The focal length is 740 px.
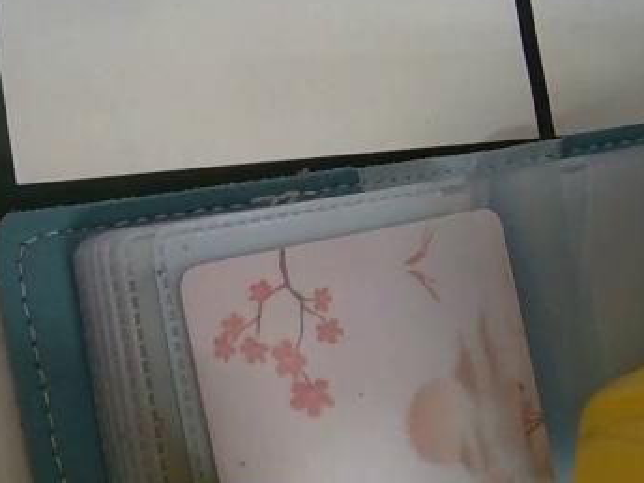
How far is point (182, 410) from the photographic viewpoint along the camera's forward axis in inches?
3.71

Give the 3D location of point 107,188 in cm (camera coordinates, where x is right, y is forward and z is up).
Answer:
(-3.1, 10.4, 0.8)

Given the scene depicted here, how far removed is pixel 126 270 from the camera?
9.3cm

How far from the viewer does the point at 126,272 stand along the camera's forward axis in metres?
0.093

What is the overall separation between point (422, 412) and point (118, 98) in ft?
0.211

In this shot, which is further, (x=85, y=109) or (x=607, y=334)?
(x=607, y=334)

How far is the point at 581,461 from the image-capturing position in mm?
107

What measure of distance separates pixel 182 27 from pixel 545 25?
0.243 feet

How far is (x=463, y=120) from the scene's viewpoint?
137 mm

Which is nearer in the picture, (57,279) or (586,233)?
(57,279)

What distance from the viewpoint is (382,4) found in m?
0.132

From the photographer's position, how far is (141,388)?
9.2 cm

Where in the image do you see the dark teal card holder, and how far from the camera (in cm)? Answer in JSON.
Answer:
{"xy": [34, 371], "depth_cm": 9.2}

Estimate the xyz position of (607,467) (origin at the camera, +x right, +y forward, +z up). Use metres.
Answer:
(0.038, 0.103, -0.030)

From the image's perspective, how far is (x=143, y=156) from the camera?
0.108 metres

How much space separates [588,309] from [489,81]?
4.5cm

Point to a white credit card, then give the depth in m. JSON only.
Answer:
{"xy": [380, 371], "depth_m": 0.109}

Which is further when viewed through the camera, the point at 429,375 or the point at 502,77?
the point at 502,77

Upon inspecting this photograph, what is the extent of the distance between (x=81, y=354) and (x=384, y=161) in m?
0.061
